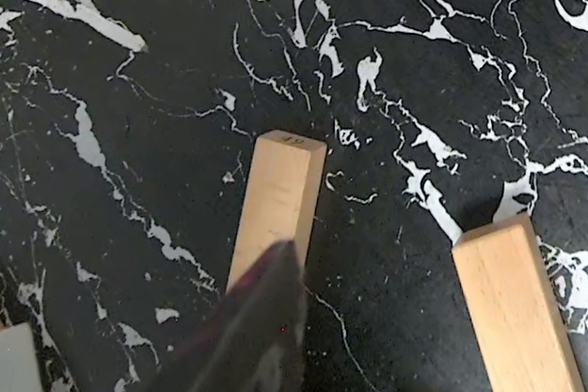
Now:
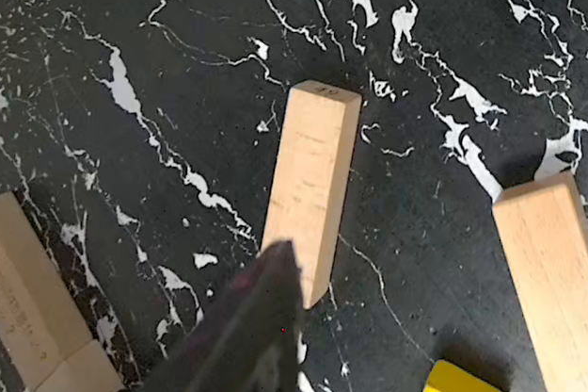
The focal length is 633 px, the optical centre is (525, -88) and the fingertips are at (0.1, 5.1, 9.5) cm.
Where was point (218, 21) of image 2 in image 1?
[186, 73]
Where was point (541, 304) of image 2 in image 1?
[499, 344]
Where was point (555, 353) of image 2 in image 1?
out of view
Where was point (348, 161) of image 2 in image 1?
[313, 209]
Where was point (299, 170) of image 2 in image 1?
[264, 218]
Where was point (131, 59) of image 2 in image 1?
[97, 113]
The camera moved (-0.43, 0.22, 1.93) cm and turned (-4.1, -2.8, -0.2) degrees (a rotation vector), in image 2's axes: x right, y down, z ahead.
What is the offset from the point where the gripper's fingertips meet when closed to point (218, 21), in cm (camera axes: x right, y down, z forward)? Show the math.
In image 1: (186, 73)
Lens distortion: small
With the camera's turn undone = (186, 73) rotated by (4.1, 2.8, 0.2) degrees = (229, 21)
Parallax in x = 229 − 218 = 11 px
Pixels from centre = 229 − 525 = -296 px
Depth = (focal length × move right − pixels from centre × move ahead) ÷ parallax = (633 × (-0.43) − (-296) × 1.93) ÷ 11 = (-272.19 − (-571.28)) ÷ 11 = 299.09 ÷ 11 = 27.2 cm
Right of the camera ≈ -13.1 cm
Down from the camera ≈ 4.4 cm
From the fingertips = (right, down, depth) − fingertips = (-13.1, 4.4, 27.2) − (0.1, 5.1, 9.5) = (-13.2, -0.7, 17.7) cm
Would closing now pinch that exact spot? no
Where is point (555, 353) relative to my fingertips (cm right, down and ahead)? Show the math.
In image 1: out of view, so can't triangulate
Depth by eye ≈ 22.0 cm
Right of the camera ≈ 1.1 cm
Down from the camera ≈ 14.3 cm
From the fingertips = (right, down, depth) − fingertips = (1.1, 14.3, 22.0) − (0.1, 5.1, 9.5) = (1.0, 9.2, 12.5) cm
Would closing now pinch that exact spot? no
